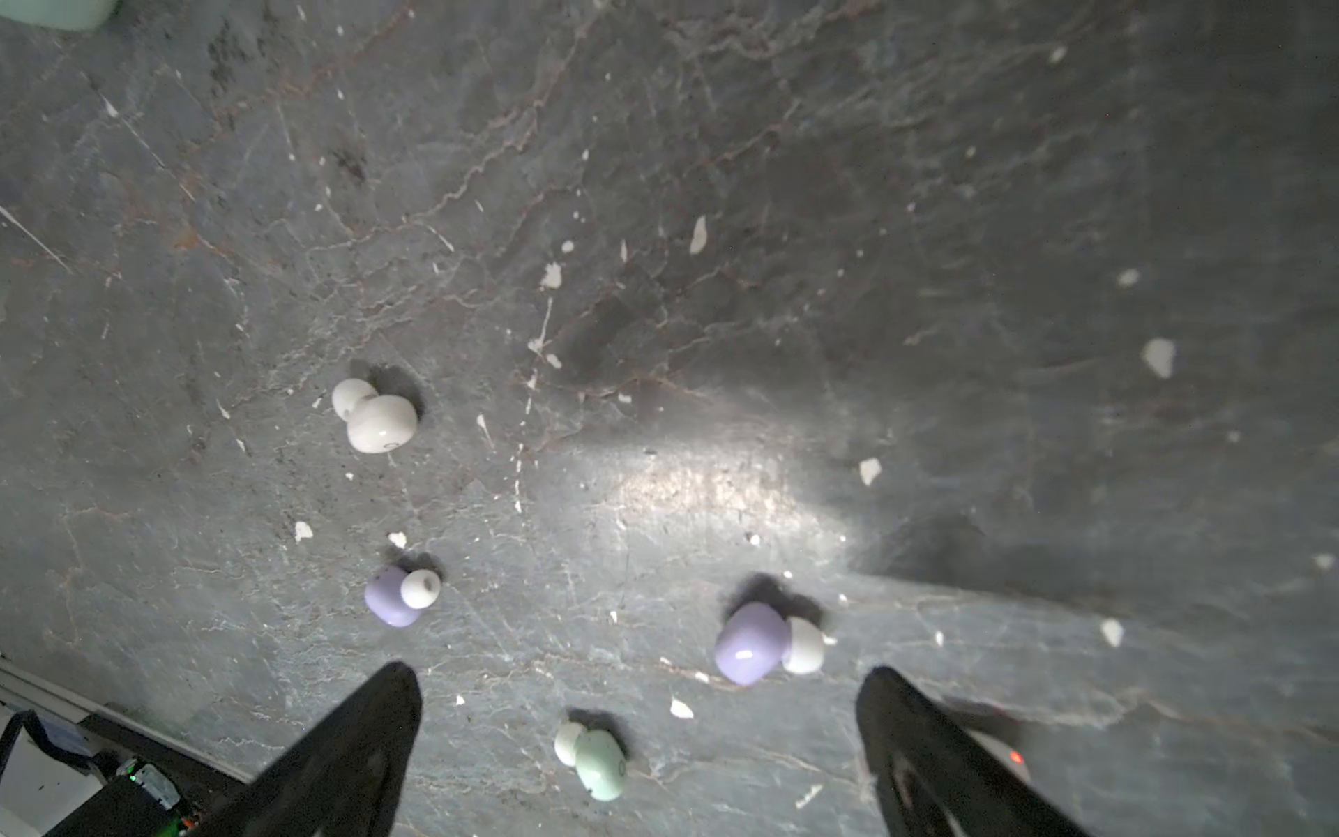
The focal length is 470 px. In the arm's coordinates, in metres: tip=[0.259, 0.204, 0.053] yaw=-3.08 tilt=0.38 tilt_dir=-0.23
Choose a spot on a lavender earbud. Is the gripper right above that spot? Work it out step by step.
Lavender earbud: at (760, 644)
Going straight down, the gripper lands at: (689, 560)
Error right in the picture ≈ 0.021 m
Error up in the picture ≈ -0.011 m
Picture right, in the arm's axes = (cos(yaw), sin(yaw)) = (cos(-3.08), sin(-3.08)) = (-0.998, -0.062)
Picture up, in the arm's axes = (-sin(yaw), cos(yaw)) = (0.062, -0.998)
Move = error right × picture right + error up × picture up = 0.021 × (-0.998, -0.062) + (-0.011) × (0.062, -0.998) = (-0.022, 0.010) m
New position = tip + move = (0.259, 0.204) + (-0.022, 0.010) = (0.237, 0.214) m
Length of the move = √((-0.022)² + 0.010²) = 0.024 m
Lined up (within 0.02 m)? 0.024 ≥ 0.02, so no
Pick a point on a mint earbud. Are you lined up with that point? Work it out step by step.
Mint earbud: at (598, 761)
Going straight down, the gripper lands at: (689, 560)
Error right in the picture ≈ -0.026 m
Error up in the picture ≈ -0.075 m
Picture right, in the arm's axes = (cos(yaw), sin(yaw)) = (cos(-3.08), sin(-3.08)) = (-0.998, -0.062)
Picture up, in the arm's axes = (-sin(yaw), cos(yaw)) = (0.062, -0.998)
Move = error right × picture right + error up × picture up = -0.026 × (-0.998, -0.062) + (-0.075) × (0.062, -0.998) = (0.021, 0.076) m
New position = tip + move = (0.259, 0.204) + (0.021, 0.076) = (0.280, 0.280) m
Length of the move = √(0.021² + 0.076²) = 0.079 m
Lined up (within 0.02 m)? 0.079 ≥ 0.02, so no
